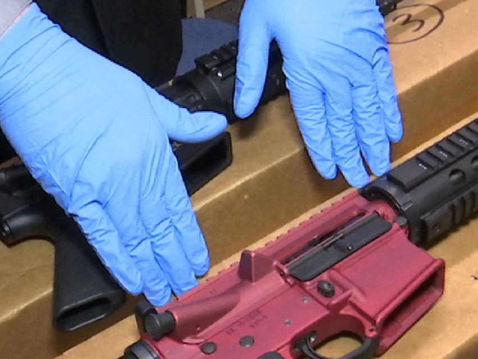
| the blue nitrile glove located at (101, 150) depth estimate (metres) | 0.806 |
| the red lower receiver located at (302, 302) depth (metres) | 0.768 |
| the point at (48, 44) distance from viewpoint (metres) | 0.800 |
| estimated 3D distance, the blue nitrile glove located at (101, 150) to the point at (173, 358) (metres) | 0.170 |
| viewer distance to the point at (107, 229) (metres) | 0.813 |
